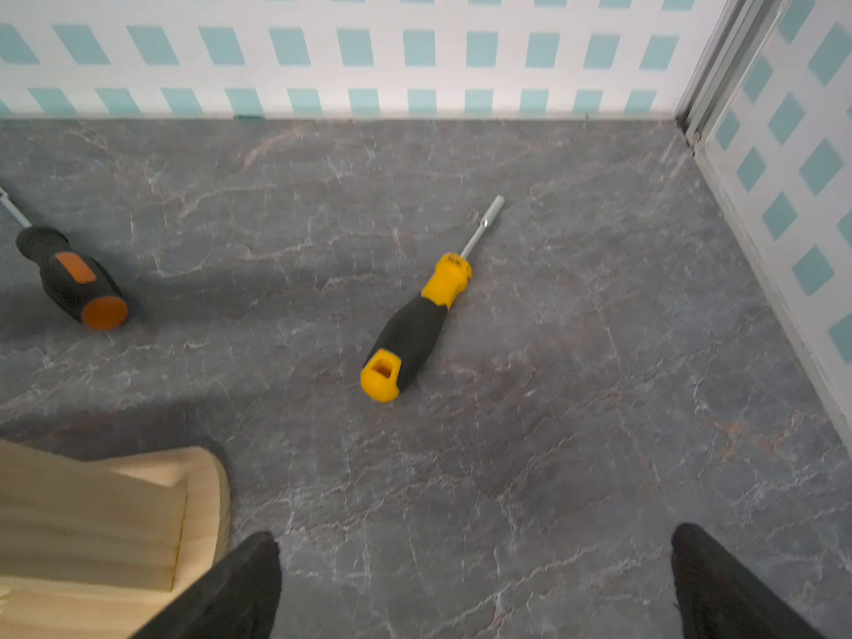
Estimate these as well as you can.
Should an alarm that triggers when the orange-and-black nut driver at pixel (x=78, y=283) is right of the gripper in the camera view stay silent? Yes.
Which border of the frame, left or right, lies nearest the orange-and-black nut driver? Left.
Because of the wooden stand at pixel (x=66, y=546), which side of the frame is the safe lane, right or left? Right.
